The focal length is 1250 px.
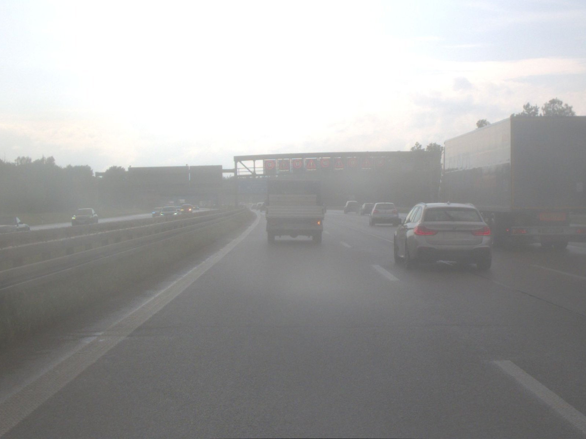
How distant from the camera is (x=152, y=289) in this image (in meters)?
20.6

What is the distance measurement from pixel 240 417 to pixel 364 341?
4586 millimetres

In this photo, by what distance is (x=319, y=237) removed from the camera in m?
43.4

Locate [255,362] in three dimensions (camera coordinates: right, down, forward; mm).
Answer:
(-344, 1288, 11388)

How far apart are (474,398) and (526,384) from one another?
0.95 m

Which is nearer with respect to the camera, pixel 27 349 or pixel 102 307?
pixel 27 349

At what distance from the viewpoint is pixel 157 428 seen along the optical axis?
796cm

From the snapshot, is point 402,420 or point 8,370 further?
point 8,370

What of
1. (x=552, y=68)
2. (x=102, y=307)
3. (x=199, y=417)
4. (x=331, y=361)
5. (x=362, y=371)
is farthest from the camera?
(x=552, y=68)

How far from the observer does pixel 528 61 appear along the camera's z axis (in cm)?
3574

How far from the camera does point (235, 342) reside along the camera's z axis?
41.3ft

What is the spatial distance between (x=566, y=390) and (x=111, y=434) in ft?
11.8

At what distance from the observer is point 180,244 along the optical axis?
103 feet

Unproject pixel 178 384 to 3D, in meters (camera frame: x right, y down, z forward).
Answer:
(-0.87, 1.25, 9.58)

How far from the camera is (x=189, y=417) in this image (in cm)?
827

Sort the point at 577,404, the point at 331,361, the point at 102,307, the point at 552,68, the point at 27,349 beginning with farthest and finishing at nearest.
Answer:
1. the point at 552,68
2. the point at 102,307
3. the point at 27,349
4. the point at 331,361
5. the point at 577,404

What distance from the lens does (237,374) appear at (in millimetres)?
10581

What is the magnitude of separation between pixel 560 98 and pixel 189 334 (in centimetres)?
2442

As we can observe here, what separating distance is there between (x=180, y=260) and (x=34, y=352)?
1675 cm

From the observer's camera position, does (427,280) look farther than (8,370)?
Yes

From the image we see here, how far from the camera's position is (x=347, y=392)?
30.5 feet

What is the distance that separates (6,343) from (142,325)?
2.31 metres

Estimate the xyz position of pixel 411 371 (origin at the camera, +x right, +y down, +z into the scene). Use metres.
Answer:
(0.97, 1.24, 10.28)
